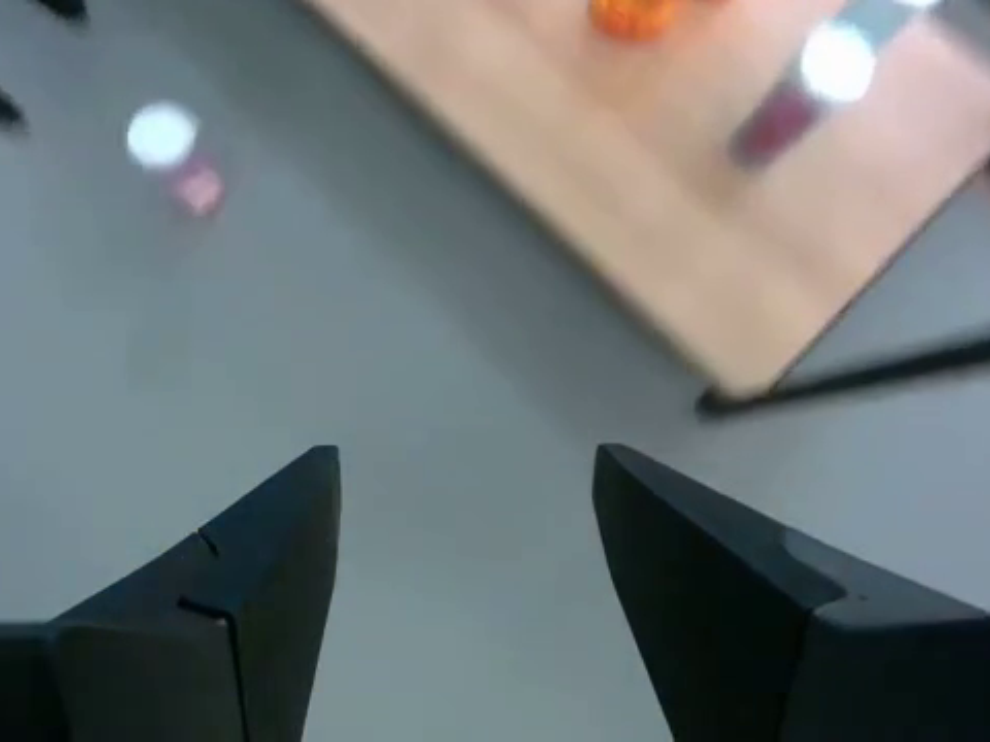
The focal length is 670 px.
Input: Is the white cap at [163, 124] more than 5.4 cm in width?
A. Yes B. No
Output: B
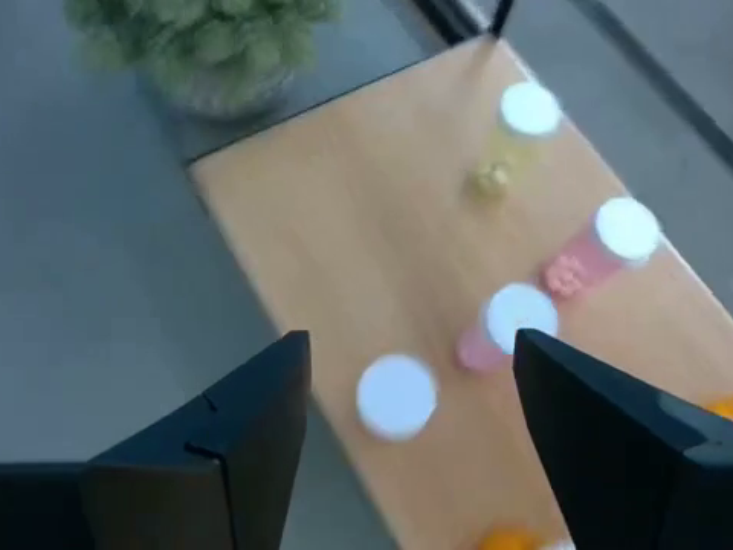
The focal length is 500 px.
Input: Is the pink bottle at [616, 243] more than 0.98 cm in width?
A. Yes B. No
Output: A
